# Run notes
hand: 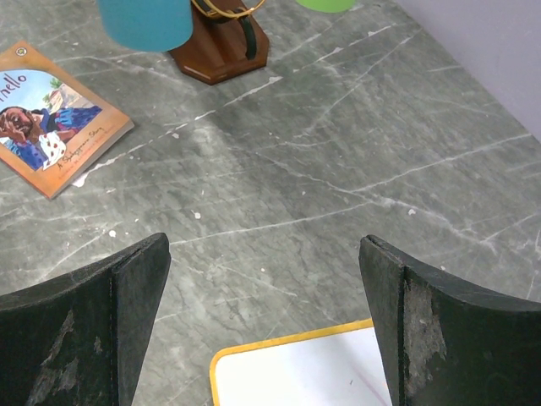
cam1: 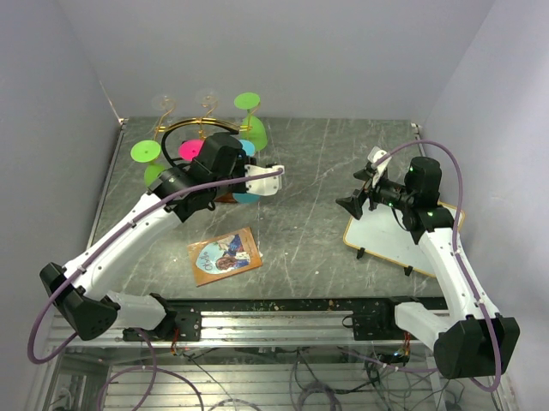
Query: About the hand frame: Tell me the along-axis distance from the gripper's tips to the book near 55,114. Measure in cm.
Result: about 25.5 cm
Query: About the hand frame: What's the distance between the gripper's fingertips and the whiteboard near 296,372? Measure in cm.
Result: about 17.2 cm
